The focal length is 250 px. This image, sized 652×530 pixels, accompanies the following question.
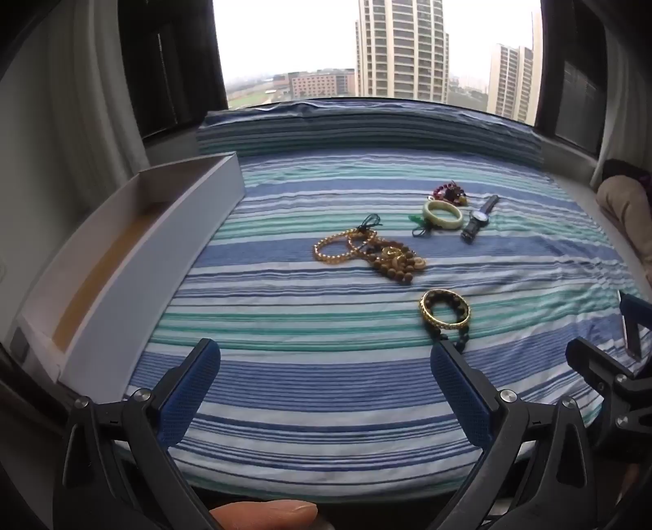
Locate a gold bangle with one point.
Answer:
[443,310]

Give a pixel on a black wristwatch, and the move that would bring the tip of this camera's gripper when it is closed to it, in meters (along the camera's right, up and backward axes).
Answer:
[478,220], offset (0.292, 0.128, -0.278)

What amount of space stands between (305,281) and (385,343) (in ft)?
0.448

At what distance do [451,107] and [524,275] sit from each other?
2.269 ft

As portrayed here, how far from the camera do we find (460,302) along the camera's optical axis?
0.964 feet

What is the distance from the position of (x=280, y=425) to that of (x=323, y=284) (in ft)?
0.618

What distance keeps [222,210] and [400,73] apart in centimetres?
78.2

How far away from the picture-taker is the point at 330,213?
0.454m

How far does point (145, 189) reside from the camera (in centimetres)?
50.3

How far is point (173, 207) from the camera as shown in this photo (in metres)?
0.315

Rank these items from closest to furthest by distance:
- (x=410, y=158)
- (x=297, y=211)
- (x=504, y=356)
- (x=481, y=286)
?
(x=504, y=356) → (x=481, y=286) → (x=297, y=211) → (x=410, y=158)

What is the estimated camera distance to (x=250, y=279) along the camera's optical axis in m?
0.351

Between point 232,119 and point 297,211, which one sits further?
point 232,119

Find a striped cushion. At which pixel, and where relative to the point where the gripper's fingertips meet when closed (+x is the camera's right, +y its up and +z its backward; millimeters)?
(366, 126), offset (125, 456, -520)

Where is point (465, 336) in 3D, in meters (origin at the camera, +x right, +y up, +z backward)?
(0.166, -0.079, -0.257)

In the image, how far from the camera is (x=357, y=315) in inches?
11.81

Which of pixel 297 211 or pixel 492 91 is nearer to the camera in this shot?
pixel 297 211

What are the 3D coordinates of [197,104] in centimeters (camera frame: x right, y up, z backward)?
(-46.8, 61.1, -69.5)

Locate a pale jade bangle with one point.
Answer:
(443, 214)

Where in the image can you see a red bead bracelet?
(450, 193)

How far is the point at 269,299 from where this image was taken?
1.064ft

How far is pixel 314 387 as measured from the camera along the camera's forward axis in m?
0.240

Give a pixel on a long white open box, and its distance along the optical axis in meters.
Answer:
[135, 261], 0.251 meters
